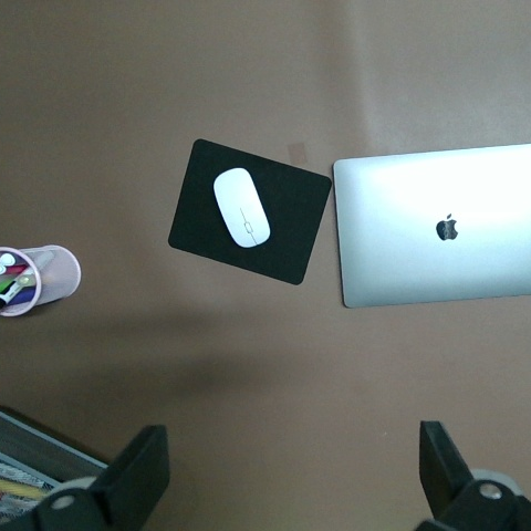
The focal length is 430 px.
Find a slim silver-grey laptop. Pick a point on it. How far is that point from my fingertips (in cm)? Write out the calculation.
Where the fingertips would meet: at (296, 432), depth ≈ 16.4 cm
Slim silver-grey laptop: at (438, 226), depth ≈ 60.5 cm
Ahead = object depth - fingertip depth = 60.5 - 16.4 = 44.1 cm
Right of the fingertips ≈ 17.3 cm
Down from the fingertips ≈ -12.4 cm
Total distance = √(ahead² + right² + down²) = √(44.1² + 17.3² + (-12.4)²) = 49.0 cm
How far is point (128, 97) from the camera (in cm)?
60.7
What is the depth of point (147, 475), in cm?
13.3
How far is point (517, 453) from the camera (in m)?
0.64
